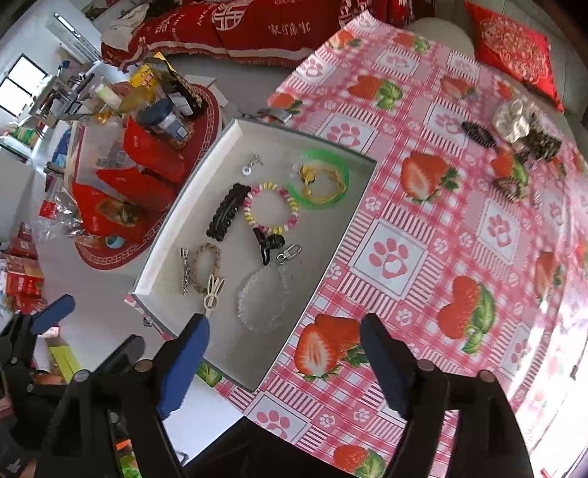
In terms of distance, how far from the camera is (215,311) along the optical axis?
26.7cm

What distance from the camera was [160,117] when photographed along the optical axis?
0.499 metres

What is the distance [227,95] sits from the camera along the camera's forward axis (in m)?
1.114

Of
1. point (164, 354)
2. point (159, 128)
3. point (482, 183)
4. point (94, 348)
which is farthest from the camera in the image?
point (94, 348)

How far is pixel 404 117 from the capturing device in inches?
11.66

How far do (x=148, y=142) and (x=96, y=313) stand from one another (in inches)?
45.63

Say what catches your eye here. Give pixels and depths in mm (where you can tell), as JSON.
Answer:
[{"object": "pink-yellow bead bracelet", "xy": [290, 212]}, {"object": "strawberry tablecloth", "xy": [437, 239], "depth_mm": 247}, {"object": "black hair clip", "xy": [226, 212], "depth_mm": 288}, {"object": "shallow grey tray", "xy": [228, 363], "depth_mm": 245}, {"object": "cream rabbit clip", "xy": [213, 295], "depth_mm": 267}, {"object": "green bangle", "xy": [329, 200]}]

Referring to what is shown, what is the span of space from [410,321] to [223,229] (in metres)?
0.245

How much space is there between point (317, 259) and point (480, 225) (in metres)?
0.222

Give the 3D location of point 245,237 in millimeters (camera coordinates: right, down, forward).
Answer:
(-59, -3, 283)

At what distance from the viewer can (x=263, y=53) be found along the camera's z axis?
0.972 metres

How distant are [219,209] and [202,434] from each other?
108.8cm

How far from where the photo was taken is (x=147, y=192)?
0.471m

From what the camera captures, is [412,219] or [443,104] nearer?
[412,219]

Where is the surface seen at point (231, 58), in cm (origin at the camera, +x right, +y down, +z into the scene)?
(-35.4, -108.8, 108.7)

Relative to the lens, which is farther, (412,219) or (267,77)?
(267,77)

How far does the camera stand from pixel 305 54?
0.880 metres

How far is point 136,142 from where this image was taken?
1.452ft
